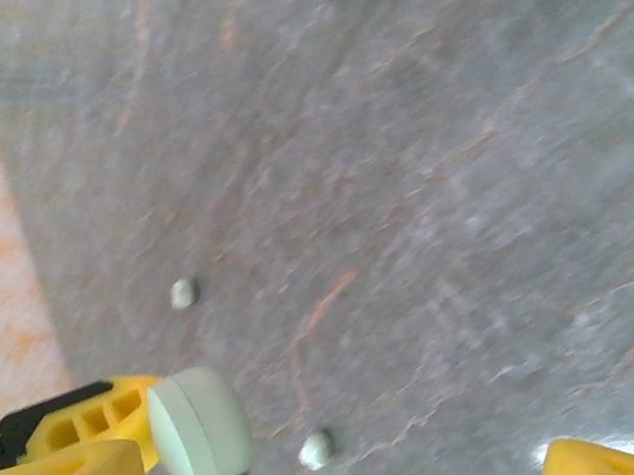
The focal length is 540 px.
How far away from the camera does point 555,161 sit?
20.1 cm

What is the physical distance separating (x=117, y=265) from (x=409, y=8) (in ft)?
1.284

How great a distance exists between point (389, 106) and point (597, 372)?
0.481 ft

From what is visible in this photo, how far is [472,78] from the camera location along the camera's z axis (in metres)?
0.221

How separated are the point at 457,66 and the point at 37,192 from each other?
1.958 ft

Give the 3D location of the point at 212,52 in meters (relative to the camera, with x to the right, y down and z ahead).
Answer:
(-0.067, -0.118, 0.353)

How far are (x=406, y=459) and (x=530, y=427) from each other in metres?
0.082

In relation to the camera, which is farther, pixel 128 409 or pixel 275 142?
pixel 275 142

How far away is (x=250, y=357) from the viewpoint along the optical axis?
0.380 meters

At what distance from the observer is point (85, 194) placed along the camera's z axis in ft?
1.811

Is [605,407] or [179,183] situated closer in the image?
[605,407]

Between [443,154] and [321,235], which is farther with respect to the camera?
[321,235]

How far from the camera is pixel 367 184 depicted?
27.3 cm

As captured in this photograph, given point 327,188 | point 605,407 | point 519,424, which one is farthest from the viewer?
point 327,188

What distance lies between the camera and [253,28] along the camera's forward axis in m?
0.318

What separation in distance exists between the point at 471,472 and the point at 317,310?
0.399 feet

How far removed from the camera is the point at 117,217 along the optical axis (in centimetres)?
50.5

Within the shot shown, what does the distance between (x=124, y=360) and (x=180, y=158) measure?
10.19 inches

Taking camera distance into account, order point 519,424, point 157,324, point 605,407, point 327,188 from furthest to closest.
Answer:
point 157,324 > point 327,188 > point 519,424 > point 605,407

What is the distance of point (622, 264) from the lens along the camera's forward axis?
0.188m

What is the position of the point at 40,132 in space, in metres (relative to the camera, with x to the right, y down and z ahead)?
(-0.311, -0.118, 0.621)

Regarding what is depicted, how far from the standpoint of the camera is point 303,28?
28.8cm

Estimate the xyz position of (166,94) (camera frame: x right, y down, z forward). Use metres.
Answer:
(-0.110, -0.105, 0.402)
